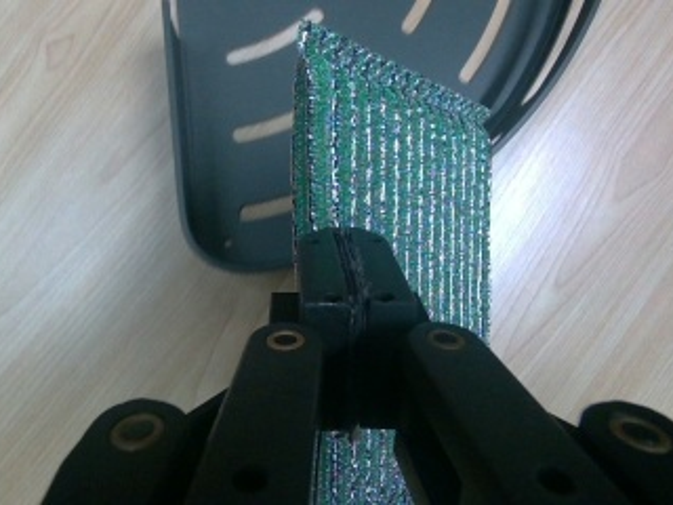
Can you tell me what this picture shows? A black gripper holds a sparkly green and silver striped pad over a dark slotted tray on a light wood-grain surface.
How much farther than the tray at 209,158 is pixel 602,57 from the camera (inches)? That's about 1.3 in.
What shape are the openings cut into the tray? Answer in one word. Elongated
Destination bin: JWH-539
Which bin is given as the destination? Bin JWH-539
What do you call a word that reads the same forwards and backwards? It is called a palindrome.
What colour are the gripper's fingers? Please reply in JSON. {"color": "black"}
